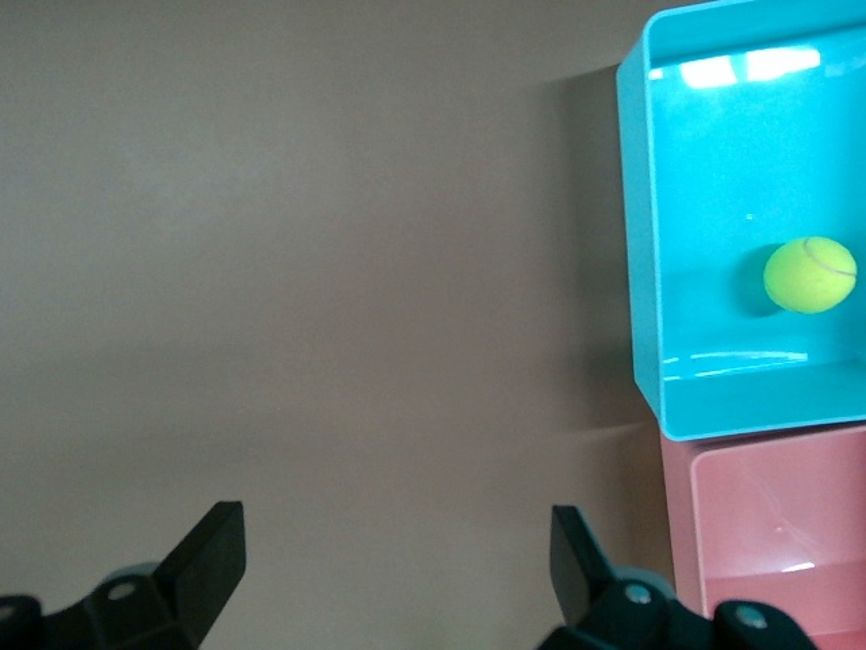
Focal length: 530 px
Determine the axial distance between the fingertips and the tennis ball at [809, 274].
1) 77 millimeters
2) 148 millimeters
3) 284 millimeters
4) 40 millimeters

3)

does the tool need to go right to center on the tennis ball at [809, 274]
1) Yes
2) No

1)

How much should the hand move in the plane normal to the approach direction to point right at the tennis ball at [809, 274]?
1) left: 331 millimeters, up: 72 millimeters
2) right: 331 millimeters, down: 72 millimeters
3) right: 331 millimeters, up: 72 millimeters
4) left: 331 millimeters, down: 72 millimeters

3)

